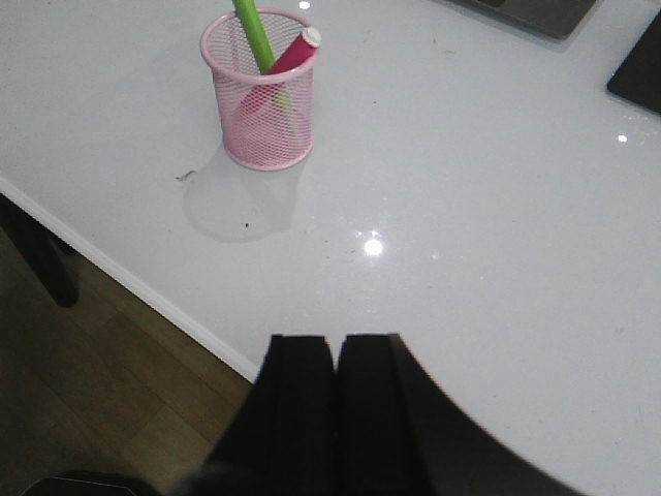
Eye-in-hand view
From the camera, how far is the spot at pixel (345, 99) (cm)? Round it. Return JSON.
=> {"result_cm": 49}
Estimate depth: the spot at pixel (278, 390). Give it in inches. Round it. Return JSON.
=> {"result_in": 4}
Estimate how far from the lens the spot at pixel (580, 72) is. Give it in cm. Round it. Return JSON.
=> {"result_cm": 53}
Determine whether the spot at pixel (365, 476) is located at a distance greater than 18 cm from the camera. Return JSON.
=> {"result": false}
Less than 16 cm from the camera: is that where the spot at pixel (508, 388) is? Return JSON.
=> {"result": false}
